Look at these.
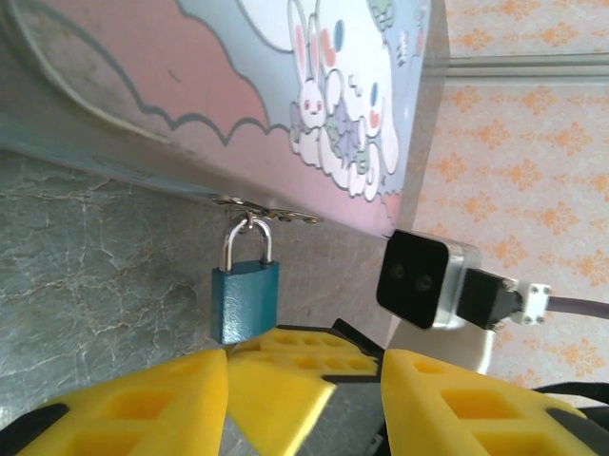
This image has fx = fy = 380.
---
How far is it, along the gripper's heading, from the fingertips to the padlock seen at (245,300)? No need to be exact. 35 millimetres
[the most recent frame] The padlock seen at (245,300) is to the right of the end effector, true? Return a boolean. false
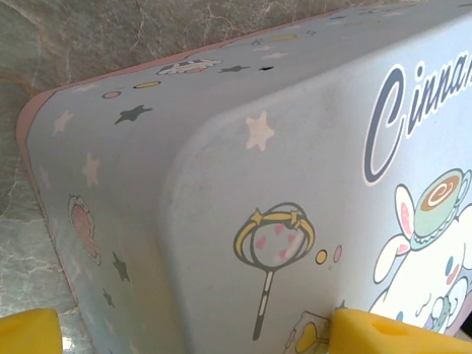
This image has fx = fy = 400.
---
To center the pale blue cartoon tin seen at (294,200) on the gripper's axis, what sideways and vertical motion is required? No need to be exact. 18 millimetres to the right / 38 millimetres up
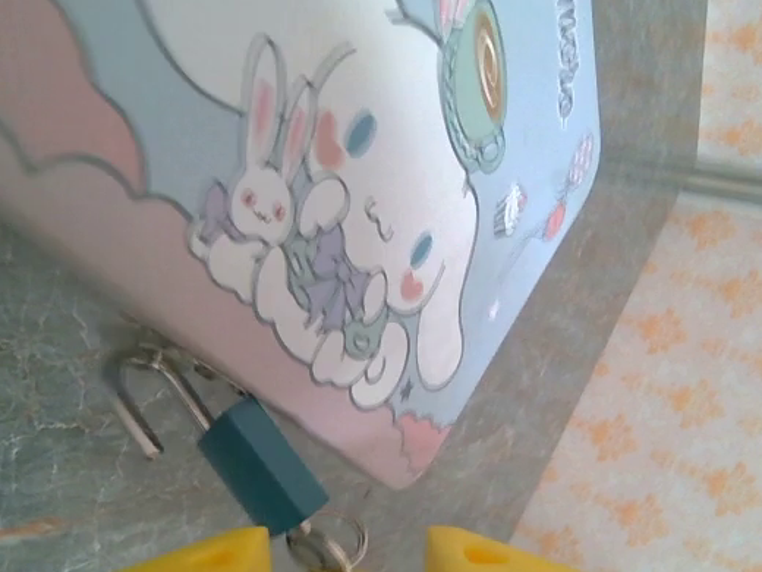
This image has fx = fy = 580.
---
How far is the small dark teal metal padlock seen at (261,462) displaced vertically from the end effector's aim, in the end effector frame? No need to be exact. 7 millimetres up
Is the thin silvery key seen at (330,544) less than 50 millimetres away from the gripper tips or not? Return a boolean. true
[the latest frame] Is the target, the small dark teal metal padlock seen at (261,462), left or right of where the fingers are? left
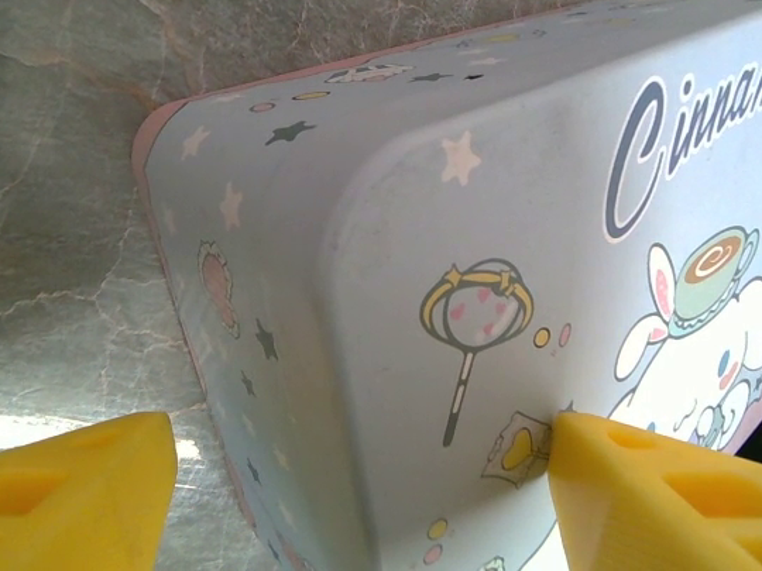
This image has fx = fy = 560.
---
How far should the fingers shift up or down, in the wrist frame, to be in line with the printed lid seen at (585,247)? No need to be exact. 35 millimetres up
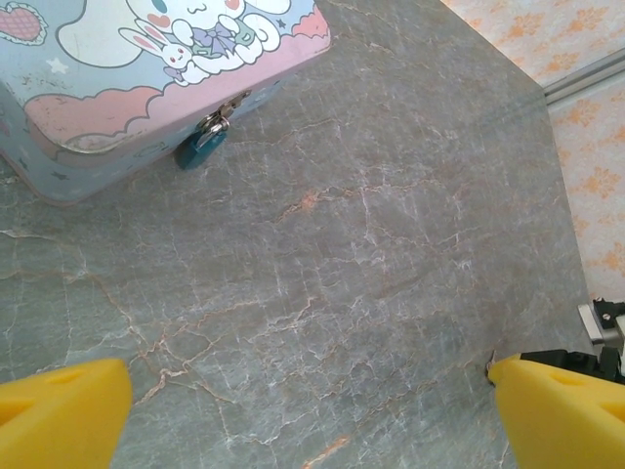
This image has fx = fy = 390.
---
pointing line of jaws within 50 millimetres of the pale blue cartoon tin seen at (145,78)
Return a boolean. false
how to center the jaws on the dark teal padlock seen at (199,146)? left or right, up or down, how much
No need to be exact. 63 millimetres to the left / 24 millimetres up
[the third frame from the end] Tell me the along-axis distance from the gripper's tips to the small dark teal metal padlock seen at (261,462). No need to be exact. 15 millimetres
